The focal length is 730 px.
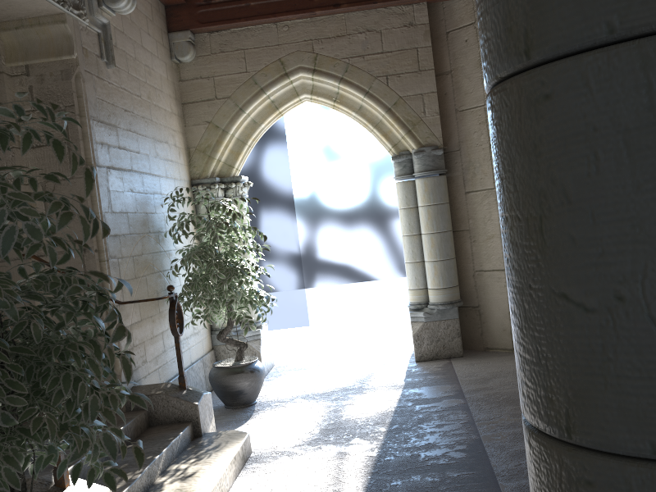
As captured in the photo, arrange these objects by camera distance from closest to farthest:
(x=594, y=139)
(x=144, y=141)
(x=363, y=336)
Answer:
(x=594, y=139)
(x=144, y=141)
(x=363, y=336)

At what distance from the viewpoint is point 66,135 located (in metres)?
1.84

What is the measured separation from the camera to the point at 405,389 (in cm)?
513

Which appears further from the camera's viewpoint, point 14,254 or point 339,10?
point 339,10

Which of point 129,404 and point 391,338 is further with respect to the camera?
point 391,338

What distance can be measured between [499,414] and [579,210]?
402 cm

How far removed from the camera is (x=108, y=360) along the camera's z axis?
1.98 metres

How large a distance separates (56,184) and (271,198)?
395 centimetres

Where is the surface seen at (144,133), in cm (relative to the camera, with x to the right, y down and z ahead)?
(-127, -78, 510)

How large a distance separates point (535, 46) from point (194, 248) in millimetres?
5005

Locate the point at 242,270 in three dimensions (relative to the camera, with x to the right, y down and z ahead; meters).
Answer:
(-0.57, 0.16, 4.90)

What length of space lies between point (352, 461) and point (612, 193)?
3.51 metres

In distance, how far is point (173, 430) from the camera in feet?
13.1

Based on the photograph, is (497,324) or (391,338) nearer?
(497,324)

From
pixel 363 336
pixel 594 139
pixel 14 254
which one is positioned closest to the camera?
pixel 594 139

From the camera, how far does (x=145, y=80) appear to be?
5260mm

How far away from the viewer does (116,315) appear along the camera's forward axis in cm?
182

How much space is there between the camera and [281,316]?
12.3m

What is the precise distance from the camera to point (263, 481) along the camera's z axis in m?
3.58

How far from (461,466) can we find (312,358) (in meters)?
3.49

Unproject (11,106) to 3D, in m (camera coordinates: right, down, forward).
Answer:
(-1.76, -0.77, 4.10)

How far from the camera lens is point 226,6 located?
5942 mm

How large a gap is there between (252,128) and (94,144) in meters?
2.22
